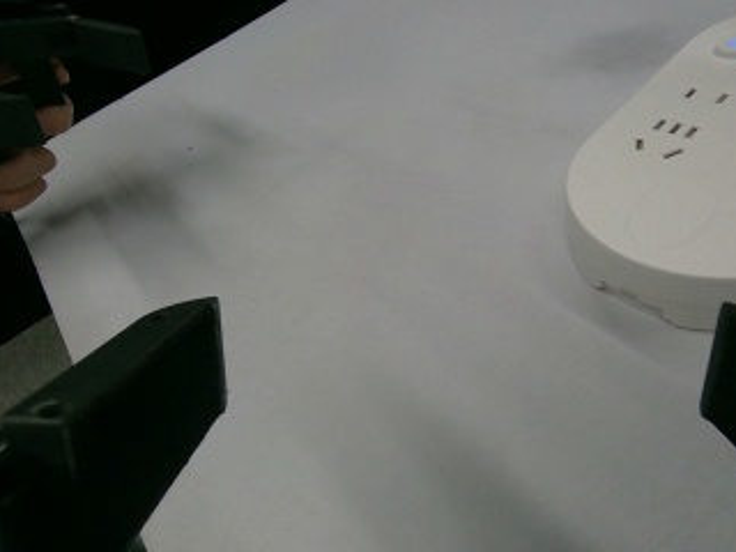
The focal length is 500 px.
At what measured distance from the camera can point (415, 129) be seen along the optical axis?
1.005 ft

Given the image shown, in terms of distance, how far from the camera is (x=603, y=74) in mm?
276

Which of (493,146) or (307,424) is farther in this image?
(493,146)

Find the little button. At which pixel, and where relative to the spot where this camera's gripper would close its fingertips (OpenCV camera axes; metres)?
[734, 47], offset (0.141, -0.106, 0.092)

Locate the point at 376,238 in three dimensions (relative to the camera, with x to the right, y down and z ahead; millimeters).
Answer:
(5, -19, 255)

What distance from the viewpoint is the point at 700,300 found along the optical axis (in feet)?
0.499

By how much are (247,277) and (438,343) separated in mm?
119

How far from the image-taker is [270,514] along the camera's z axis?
0.181 metres

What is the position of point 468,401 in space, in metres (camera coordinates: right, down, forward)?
(0.037, 0.046, 0.180)

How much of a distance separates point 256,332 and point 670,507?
18.0 centimetres

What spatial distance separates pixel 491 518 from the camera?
152mm

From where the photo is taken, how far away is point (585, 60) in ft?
0.953

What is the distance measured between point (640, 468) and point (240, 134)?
338 mm

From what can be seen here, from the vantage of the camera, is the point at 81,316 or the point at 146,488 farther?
the point at 81,316

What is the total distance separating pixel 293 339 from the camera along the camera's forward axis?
23.1cm

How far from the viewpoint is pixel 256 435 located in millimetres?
205

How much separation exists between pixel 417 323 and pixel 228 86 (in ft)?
1.101

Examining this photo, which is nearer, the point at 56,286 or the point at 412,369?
the point at 412,369
